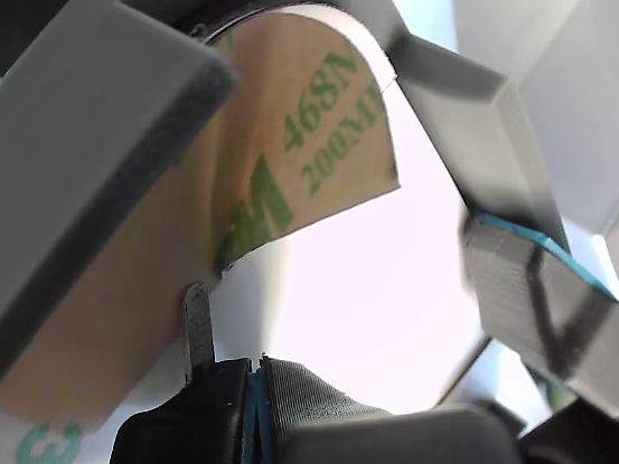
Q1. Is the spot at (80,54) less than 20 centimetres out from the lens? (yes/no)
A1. Yes

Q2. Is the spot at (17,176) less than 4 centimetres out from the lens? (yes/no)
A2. No

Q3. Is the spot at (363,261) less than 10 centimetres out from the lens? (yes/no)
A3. No

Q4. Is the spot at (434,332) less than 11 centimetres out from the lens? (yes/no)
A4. No

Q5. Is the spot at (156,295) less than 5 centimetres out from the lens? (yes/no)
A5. No

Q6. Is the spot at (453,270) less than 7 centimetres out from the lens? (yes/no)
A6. No

